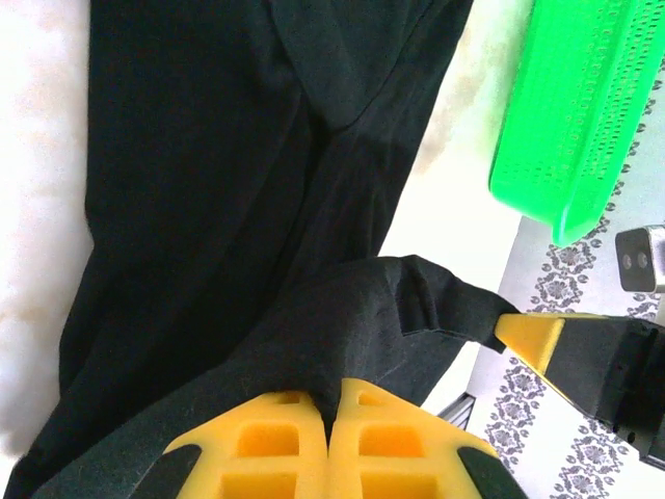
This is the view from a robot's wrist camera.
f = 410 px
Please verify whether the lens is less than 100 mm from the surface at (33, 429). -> no
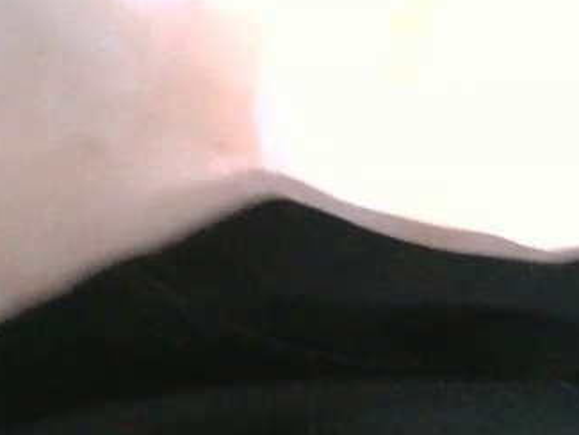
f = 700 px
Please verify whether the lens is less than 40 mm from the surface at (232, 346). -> no
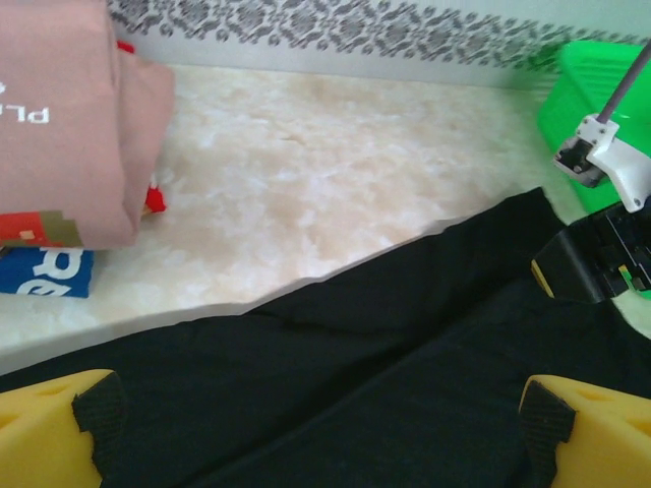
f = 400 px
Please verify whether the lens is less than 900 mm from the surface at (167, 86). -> yes
